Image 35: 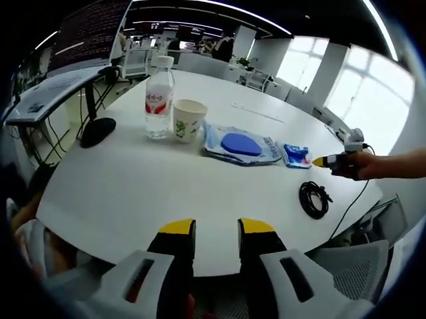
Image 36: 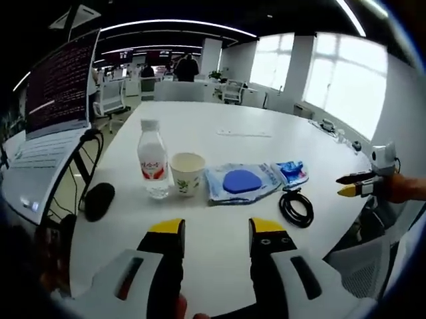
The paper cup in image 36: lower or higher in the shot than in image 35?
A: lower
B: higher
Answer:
A: lower
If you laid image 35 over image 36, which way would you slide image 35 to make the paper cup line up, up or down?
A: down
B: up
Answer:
A: down
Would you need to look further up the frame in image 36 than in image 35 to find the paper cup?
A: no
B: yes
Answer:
A: no
